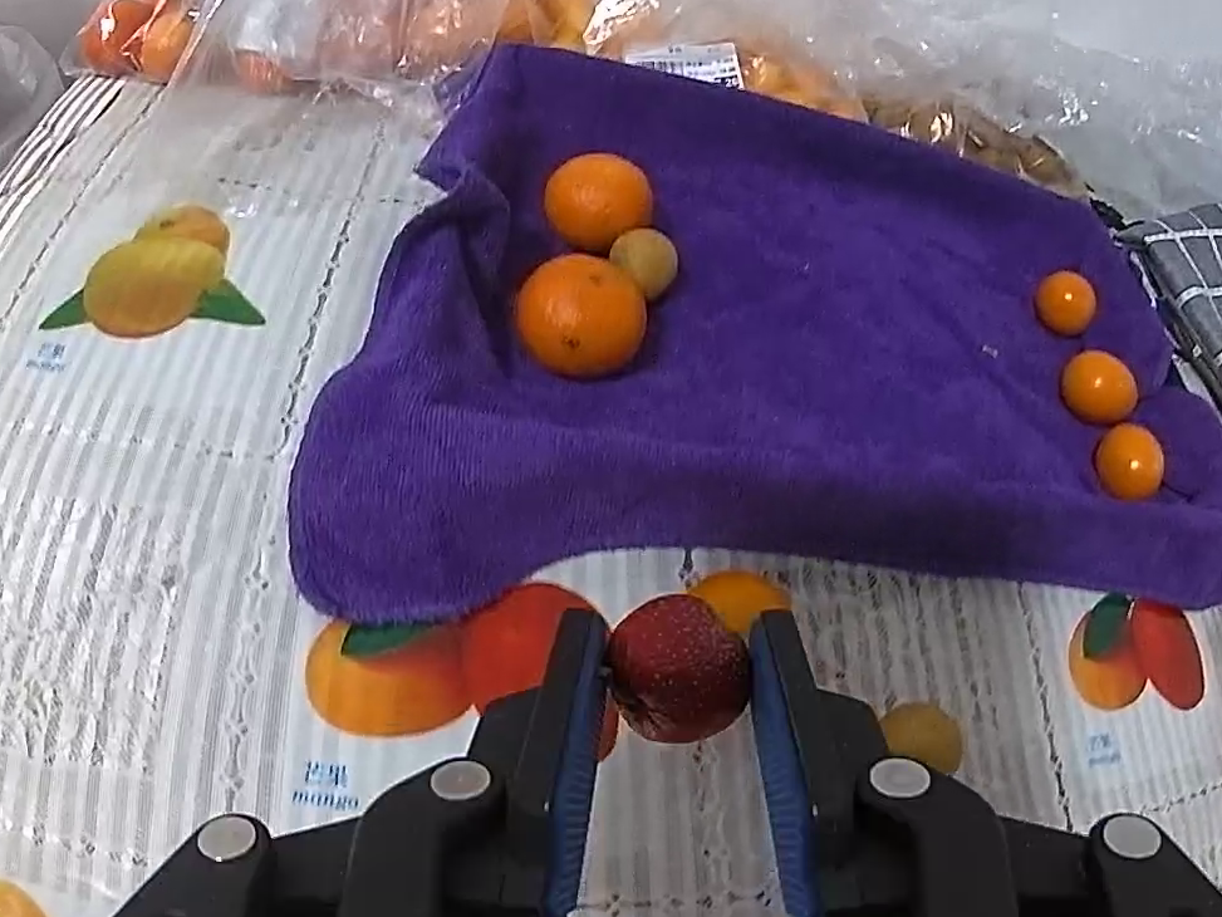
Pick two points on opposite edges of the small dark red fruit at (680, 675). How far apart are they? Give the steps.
Actual size ≈ 2.4 cm
Edge pixels: (668, 594), (691, 742)
Size in pixels = sqrt((691 - 668)^2 + (742 - 594)^2) = 150 px
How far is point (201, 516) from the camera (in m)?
0.188
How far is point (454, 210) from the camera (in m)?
0.221
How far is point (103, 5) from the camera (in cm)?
25.8
